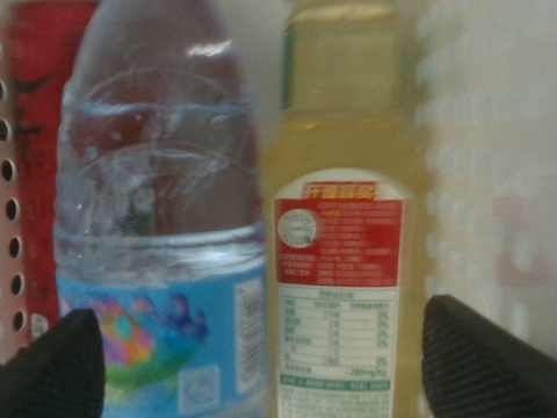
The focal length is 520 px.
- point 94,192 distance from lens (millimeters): 176
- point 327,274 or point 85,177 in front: point 85,177
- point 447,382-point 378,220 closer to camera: point 447,382
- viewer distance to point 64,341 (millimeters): 97
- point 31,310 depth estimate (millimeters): 212
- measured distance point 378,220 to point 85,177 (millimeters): 112
